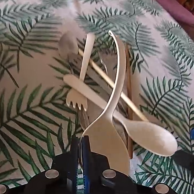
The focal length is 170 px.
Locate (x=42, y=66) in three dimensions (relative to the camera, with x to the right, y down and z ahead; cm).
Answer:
(-7.0, -4.0, 20.9)

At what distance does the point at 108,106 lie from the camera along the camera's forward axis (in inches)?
5.91

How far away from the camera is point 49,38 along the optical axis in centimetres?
24.2

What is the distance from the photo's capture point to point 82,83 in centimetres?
20.4

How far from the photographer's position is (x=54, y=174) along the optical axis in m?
0.076

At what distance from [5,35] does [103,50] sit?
158 millimetres

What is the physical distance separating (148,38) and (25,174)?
1.094 feet

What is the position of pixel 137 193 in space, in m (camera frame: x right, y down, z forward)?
(0.019, 0.042, 0.064)

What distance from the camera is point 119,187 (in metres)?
0.069

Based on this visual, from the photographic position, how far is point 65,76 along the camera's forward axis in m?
0.206

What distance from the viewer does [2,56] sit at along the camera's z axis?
0.197 m

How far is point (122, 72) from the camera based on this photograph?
0.514 feet

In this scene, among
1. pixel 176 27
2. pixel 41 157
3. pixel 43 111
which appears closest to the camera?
pixel 41 157

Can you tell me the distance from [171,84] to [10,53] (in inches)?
10.29

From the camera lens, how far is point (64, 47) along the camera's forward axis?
239mm

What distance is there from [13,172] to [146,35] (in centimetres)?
34.9

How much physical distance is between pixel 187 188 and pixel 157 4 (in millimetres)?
575

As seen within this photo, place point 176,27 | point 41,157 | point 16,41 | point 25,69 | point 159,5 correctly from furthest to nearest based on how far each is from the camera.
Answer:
point 159,5 → point 176,27 → point 16,41 → point 25,69 → point 41,157

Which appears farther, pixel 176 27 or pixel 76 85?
pixel 176 27

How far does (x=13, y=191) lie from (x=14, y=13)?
0.294 meters

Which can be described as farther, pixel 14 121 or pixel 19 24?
pixel 19 24

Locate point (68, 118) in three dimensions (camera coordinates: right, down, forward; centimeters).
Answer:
(-3.1, 2.4, 18.2)

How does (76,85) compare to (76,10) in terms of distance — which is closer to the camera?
(76,85)
